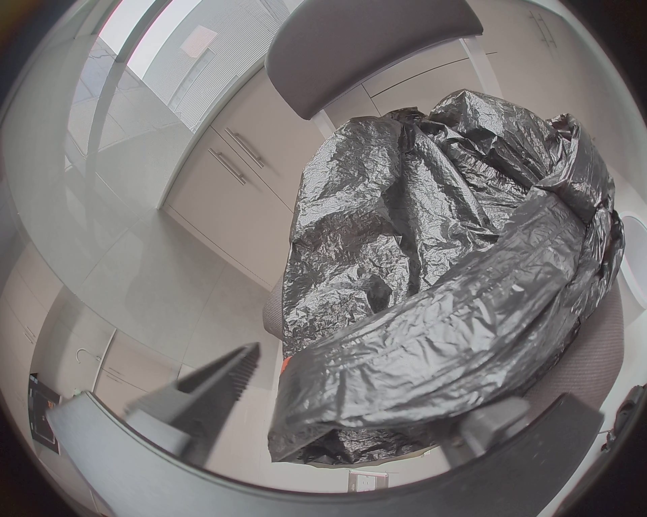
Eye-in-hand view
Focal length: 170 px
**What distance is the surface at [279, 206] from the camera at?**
approximately 55.6 cm

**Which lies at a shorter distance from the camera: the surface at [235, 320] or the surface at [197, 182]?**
the surface at [197, 182]

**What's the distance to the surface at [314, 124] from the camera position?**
approximately 37.7 cm

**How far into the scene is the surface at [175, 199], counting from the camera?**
approximately 50.2 cm

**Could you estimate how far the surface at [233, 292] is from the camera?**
approximately 69.1 cm

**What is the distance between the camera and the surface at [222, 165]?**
approximately 43.8 cm

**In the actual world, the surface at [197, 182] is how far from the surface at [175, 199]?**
approximately 13.8 cm

